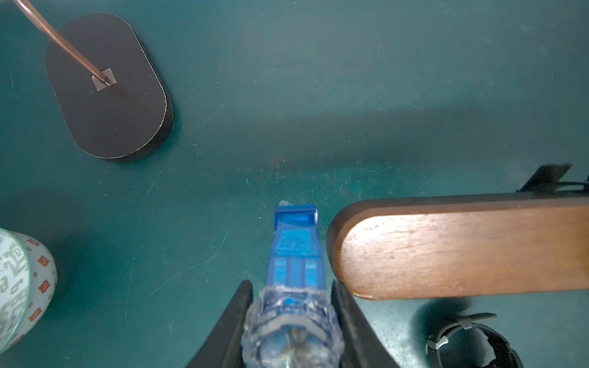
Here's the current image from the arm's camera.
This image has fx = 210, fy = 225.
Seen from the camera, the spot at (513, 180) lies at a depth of 10 in.
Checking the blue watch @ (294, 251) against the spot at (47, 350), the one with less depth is the blue watch @ (294, 251).
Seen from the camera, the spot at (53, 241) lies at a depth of 10 in.
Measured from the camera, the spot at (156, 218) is 10 in away.
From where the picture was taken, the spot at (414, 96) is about 11 in away.
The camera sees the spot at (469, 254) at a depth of 4 in.
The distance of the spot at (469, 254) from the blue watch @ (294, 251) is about 3 in.
